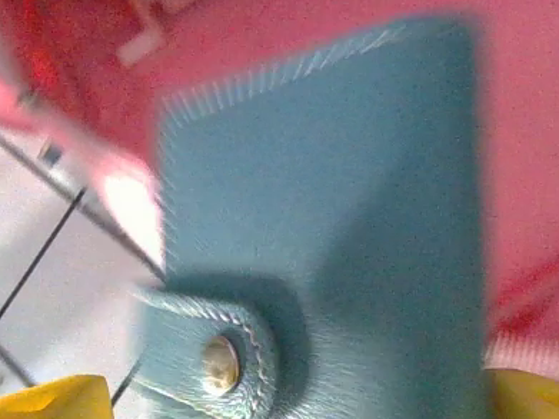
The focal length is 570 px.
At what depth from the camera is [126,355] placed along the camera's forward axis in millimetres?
315

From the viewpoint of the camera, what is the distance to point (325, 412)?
90mm

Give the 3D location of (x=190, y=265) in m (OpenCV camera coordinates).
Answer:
(-0.018, 0.011, 0.113)

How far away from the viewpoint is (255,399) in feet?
0.320

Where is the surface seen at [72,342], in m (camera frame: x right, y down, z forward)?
(-0.121, 0.077, 0.329)

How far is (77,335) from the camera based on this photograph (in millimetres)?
329

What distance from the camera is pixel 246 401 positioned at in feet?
0.323

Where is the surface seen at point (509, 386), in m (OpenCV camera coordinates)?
(0.033, 0.026, 0.082)

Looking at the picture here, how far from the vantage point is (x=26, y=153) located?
37.7 cm

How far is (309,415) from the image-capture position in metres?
0.092

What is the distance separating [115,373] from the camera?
315 millimetres

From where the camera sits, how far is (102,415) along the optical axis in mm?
91
